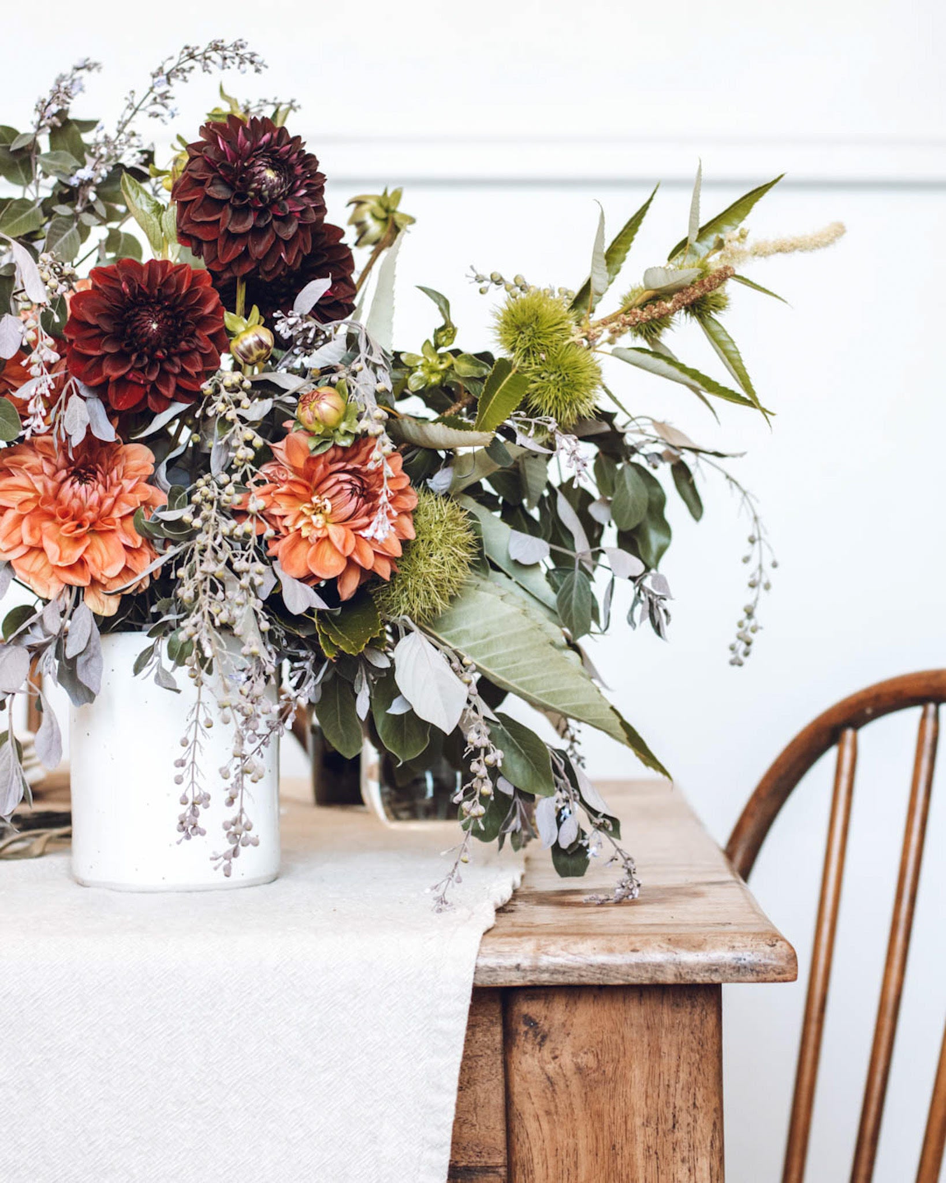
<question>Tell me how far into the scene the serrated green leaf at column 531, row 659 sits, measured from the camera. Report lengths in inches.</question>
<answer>40 in from the camera.</answer>
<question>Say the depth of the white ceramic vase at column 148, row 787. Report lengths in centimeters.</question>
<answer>105 cm from the camera.</answer>
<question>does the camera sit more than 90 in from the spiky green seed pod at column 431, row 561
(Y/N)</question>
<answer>N</answer>
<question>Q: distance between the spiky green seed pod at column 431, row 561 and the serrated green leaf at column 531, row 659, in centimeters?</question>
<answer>9 cm or so.</answer>
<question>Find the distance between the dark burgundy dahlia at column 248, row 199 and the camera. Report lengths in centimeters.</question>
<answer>Close to 101 cm.</answer>
